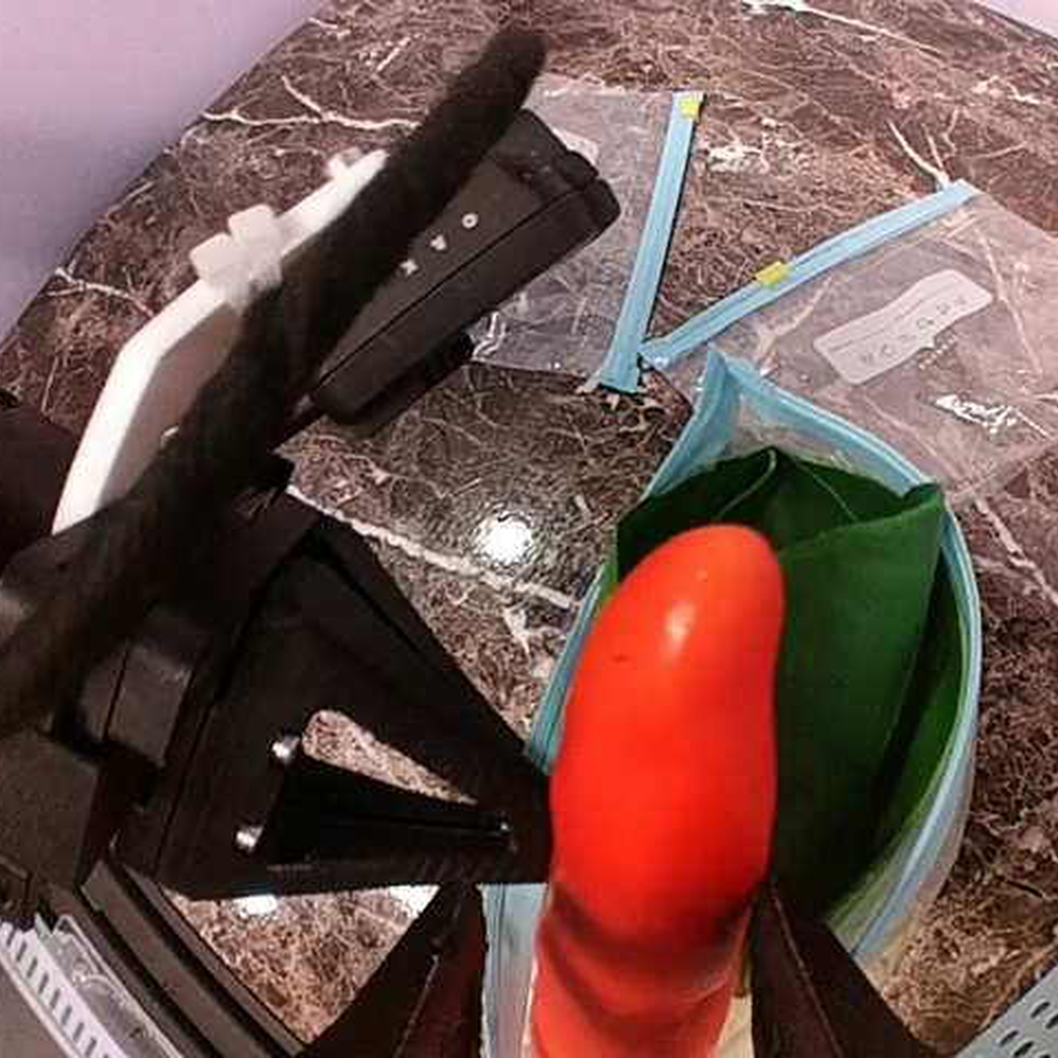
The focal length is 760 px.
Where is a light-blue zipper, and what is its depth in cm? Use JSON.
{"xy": [620, 373], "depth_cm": 32.3}
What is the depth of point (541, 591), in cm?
29.8
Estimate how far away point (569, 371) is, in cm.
32.5
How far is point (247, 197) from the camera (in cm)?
40.9
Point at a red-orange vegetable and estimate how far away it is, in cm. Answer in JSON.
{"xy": [664, 776], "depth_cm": 8.3}
